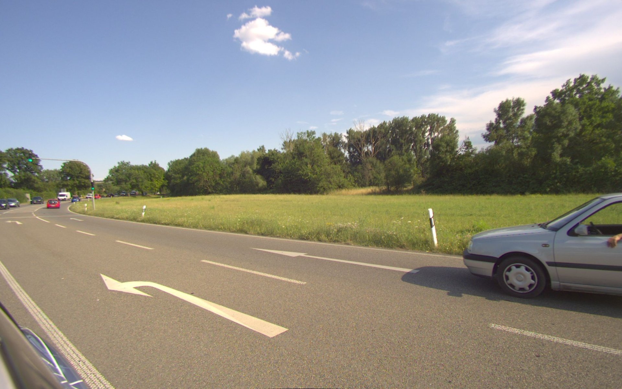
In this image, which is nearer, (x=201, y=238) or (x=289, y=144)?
(x=201, y=238)

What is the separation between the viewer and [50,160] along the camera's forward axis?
32664mm

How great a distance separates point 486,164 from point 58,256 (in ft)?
135

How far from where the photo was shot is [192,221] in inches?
698

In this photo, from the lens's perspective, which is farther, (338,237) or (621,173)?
(621,173)

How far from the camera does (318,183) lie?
6607cm

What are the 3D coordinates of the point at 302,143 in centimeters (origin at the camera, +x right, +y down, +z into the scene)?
(-68, -992, 6636)

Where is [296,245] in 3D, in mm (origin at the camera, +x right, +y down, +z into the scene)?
(-298, 1524, 9774)

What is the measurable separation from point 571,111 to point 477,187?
11.7 metres

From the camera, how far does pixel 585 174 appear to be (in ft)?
102

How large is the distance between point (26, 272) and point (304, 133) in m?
62.8

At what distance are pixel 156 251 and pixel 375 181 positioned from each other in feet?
241

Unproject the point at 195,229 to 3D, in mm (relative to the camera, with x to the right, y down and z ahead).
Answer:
(-5351, 1723, 15624)

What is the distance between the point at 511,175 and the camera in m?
36.5

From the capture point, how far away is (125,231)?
15719mm

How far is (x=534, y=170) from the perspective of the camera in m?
35.2

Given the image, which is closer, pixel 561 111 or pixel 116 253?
pixel 116 253

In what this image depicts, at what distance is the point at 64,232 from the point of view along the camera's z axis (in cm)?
1556

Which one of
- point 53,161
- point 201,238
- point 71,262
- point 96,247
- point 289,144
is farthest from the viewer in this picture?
point 289,144

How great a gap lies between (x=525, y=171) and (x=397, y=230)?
3308 centimetres

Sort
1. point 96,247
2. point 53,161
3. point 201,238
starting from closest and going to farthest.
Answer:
1. point 96,247
2. point 201,238
3. point 53,161

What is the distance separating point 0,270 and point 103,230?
9853 mm

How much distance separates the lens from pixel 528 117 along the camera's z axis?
39641mm
